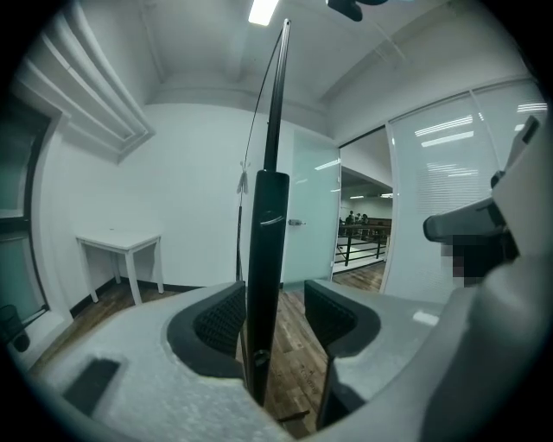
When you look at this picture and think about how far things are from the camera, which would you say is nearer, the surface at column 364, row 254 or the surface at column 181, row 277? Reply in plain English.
Looks like the surface at column 181, row 277.
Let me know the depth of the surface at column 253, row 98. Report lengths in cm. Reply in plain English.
The surface at column 253, row 98 sits about 160 cm away.
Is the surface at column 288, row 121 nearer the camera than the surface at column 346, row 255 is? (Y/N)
Y.
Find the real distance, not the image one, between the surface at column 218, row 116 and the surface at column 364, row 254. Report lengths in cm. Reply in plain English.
Just about 420 cm.
